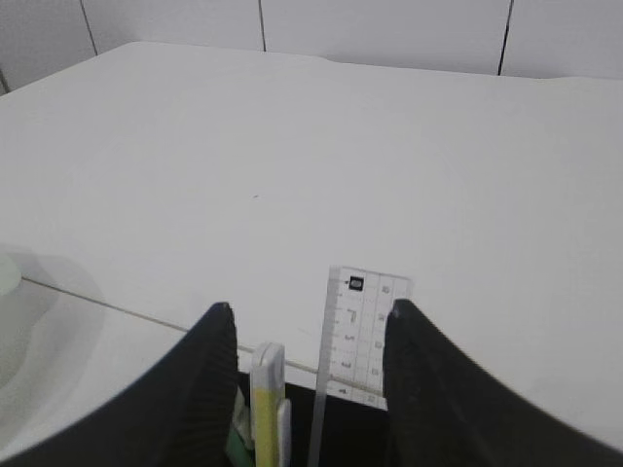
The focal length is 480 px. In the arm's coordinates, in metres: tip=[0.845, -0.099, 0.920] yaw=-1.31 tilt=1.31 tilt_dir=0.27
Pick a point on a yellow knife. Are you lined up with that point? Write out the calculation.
Yellow knife: pixel (265, 390)
Going straight down, the gripper lands at: (317, 462)
Error right in the picture: about -0.016 m
Error up in the picture: about 0.013 m
Picture right, in the arm's axes = (cos(yaw), sin(yaw)) = (cos(-1.31), sin(-1.31)) = (0.258, -0.966)
Picture up, in the arm's axes = (-sin(yaw), cos(yaw)) = (0.966, 0.258)
Move = error right * picture right + error up * picture up = -0.016 * (0.258, -0.966) + 0.013 * (0.966, 0.258) = (0.008, 0.019) m
Goal = tip + move = (0.845, -0.099) + (0.008, 0.019) = (0.853, -0.080) m
Length of the move = sqrt(0.008^2 + 0.019^2) = 0.021 m
Lined up (within 0.02 m)? 0.021 >= 0.02, so no
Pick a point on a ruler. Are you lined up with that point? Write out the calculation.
Ruler: pixel (359, 336)
Going straight down, the gripper lands at: (317, 462)
Error right in the picture: about 0.017 m
Error up in the picture: about 0.025 m
Picture right, in the arm's axes = (cos(yaw), sin(yaw)) = (cos(-1.31), sin(-1.31)) = (0.258, -0.966)
Picture up, in the arm's axes = (-sin(yaw), cos(yaw)) = (0.966, 0.258)
Move = error right * picture right + error up * picture up = 0.017 * (0.258, -0.966) + 0.025 * (0.966, 0.258) = (0.029, -0.010) m
Goal = tip + move = (0.845, -0.099) + (0.029, -0.010) = (0.874, -0.109) m
Length of the move = sqrt(0.029^2 + (-0.010)^2) = 0.031 m
Lined up (within 0.02 m)? 0.031 >= 0.02, so no
